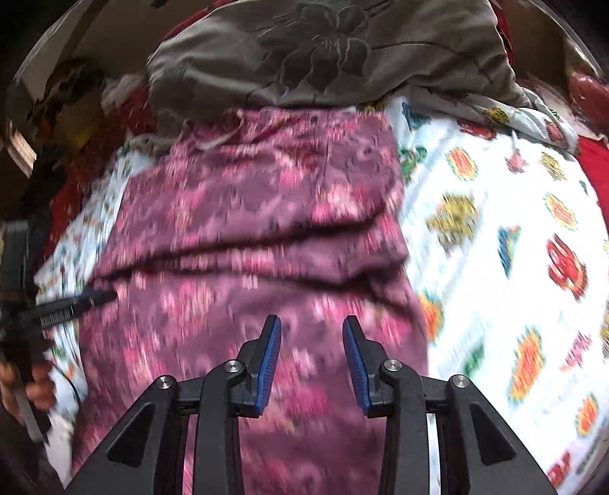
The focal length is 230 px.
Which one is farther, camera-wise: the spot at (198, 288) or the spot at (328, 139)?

Ranking the spot at (198, 288) and the spot at (328, 139) by depth, the farther comes out as the spot at (328, 139).

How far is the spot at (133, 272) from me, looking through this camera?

The distance from the camera to the spot at (133, 272) is 21.7 cm.

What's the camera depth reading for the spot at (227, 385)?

The spot at (227, 385) lies at roughly 6.7 cm from the camera.

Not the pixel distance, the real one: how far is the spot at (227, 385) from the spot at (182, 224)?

The straight-line distance between the spot at (227, 385) and the spot at (182, 224) is 19.5 cm.

